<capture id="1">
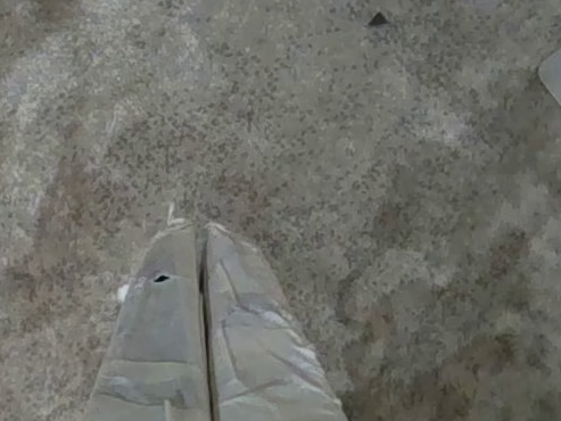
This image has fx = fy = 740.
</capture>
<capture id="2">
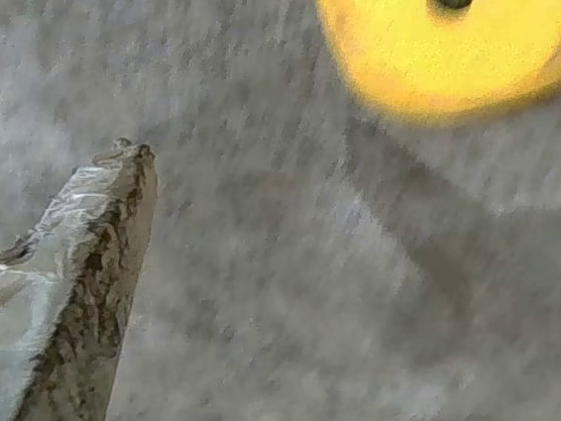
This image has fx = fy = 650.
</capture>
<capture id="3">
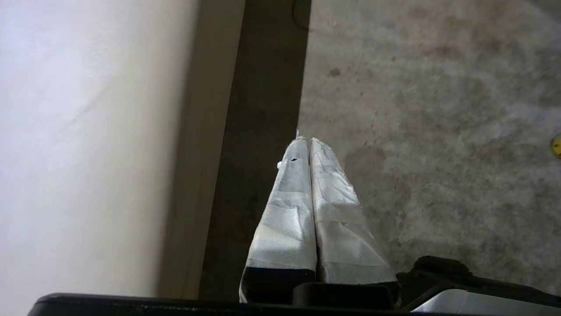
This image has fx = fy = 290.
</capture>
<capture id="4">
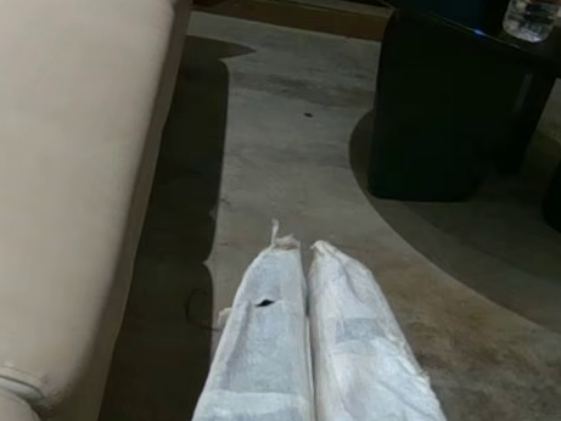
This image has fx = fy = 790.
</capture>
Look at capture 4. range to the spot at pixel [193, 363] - 1093 millimeters
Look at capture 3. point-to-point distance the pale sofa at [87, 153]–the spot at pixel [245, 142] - 443 millimeters
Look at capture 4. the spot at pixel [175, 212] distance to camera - 1418 millimeters
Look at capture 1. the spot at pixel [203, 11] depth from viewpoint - 577 millimeters
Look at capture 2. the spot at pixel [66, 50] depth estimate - 219 millimeters
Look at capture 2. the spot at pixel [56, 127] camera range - 232 millimeters
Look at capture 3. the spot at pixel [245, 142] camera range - 614 millimeters
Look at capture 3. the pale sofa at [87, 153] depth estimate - 175 millimeters
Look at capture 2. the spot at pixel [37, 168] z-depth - 242 millimeters
